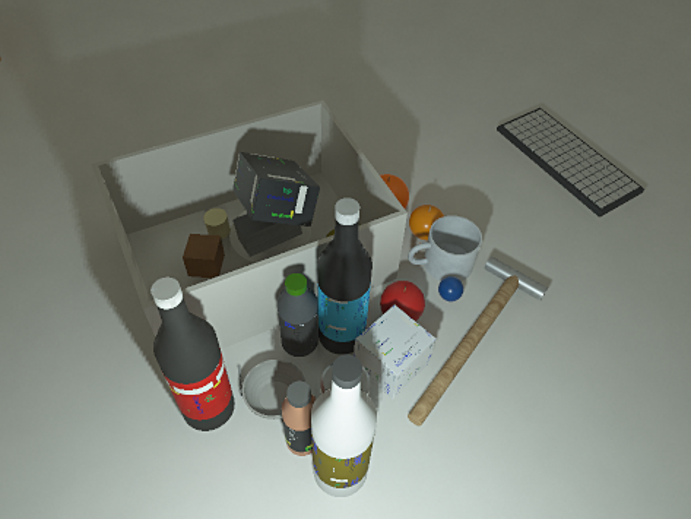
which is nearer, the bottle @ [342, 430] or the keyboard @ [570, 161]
the bottle
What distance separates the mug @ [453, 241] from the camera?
107.2 cm
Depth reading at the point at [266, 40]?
146.9 cm
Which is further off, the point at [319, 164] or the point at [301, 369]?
the point at [319, 164]
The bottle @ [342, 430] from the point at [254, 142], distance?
58.5 cm
